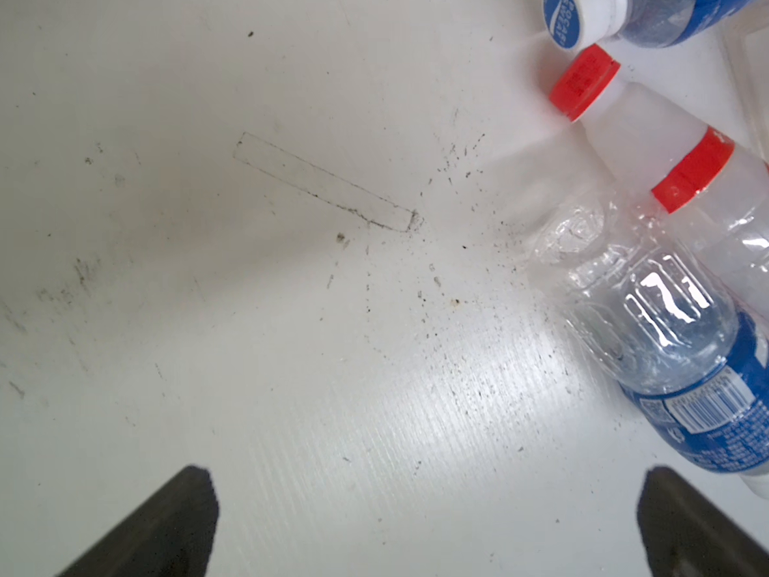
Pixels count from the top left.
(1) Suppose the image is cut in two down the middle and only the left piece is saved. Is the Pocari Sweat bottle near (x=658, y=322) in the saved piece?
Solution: no
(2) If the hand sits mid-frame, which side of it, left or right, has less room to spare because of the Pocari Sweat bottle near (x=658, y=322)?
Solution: right
